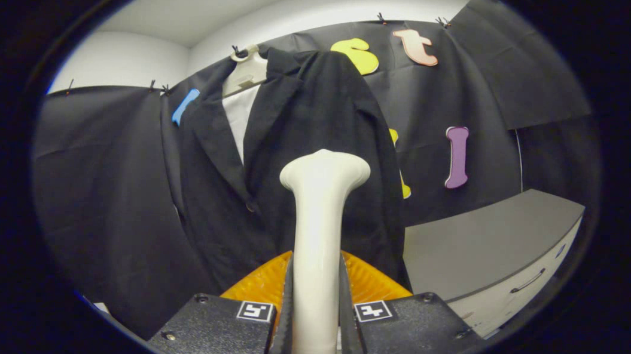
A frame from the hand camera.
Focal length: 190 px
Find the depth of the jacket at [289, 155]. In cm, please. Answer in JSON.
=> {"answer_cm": 29.2}
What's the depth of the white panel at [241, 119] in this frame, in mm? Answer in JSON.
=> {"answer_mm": 306}
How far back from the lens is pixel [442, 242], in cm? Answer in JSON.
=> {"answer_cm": 33.4}
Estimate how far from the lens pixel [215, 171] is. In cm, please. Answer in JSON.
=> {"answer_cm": 30.7}
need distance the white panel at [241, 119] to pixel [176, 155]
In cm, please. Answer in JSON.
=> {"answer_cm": 80.6}
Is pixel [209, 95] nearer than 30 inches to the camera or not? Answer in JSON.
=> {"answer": true}
